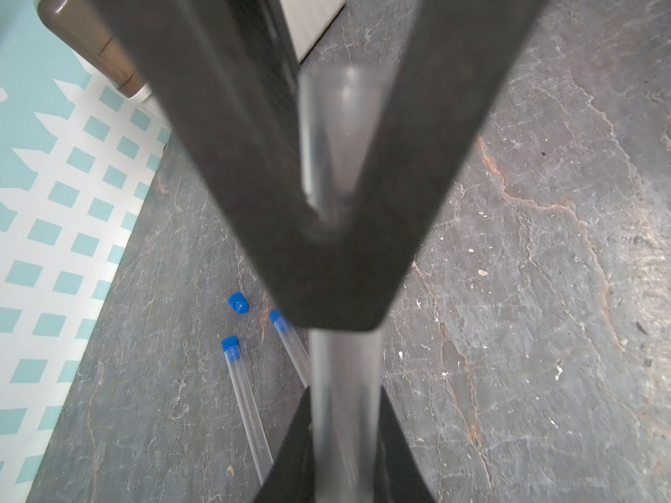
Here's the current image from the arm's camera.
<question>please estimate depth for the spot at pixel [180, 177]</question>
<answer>Along the camera's viewing axis, the spot at pixel [180, 177] is 485 mm out.</answer>
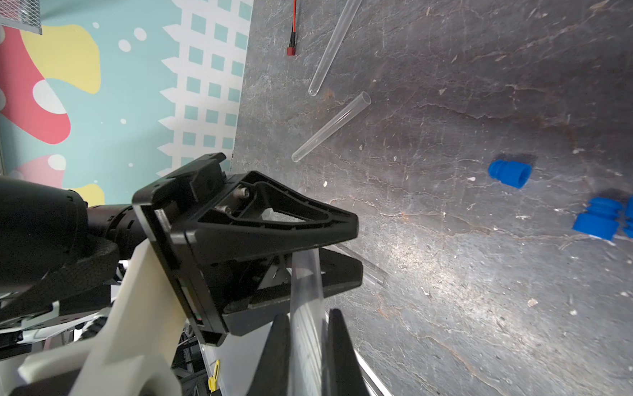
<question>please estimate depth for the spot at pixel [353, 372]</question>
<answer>Along the camera's viewing axis, the spot at pixel [353, 372] is 65 mm out.</answer>
